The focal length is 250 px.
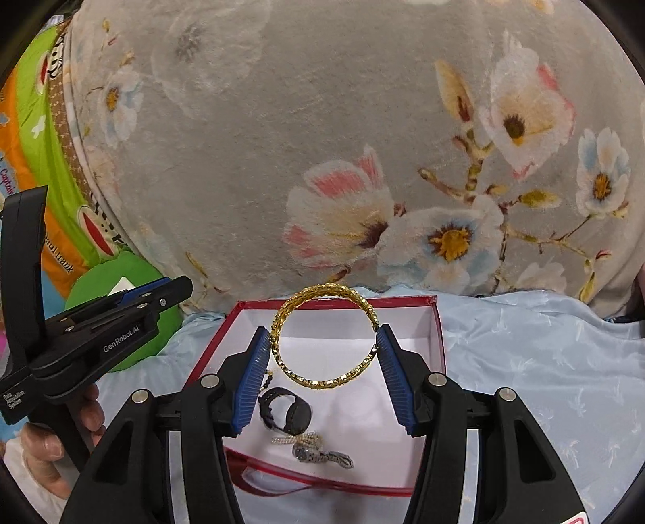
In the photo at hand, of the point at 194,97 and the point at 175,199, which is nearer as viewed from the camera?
the point at 194,97

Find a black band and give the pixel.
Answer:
(286, 411)

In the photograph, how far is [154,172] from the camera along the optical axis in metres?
0.348

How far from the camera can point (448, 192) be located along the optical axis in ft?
0.959

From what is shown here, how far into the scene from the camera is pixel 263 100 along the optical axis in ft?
0.837

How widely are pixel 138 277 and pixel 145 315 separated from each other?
0.557 m

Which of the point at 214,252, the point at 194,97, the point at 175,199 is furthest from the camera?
the point at 214,252

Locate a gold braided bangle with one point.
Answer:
(325,335)

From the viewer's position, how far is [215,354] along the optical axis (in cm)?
35.5

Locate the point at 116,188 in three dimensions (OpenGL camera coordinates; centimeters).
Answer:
(-46.0, 18.3, -38.8)

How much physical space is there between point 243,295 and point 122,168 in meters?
0.386

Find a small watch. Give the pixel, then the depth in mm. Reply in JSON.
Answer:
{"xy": [302, 452], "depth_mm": 252}

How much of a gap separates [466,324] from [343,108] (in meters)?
0.357

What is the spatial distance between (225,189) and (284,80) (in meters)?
0.190

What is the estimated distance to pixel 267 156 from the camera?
0.307 meters

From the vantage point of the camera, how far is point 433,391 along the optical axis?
70 millimetres

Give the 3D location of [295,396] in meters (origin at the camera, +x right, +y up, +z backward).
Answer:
(-0.039, -0.171, -0.308)

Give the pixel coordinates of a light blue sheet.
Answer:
(544, 363)

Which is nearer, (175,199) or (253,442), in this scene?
(253,442)

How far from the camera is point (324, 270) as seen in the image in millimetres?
427

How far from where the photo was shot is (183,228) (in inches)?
16.50
